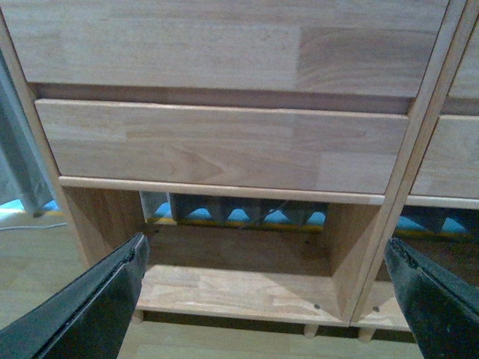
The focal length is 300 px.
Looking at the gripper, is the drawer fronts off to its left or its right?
Left.
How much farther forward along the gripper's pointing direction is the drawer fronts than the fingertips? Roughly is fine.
Approx. 314 mm.
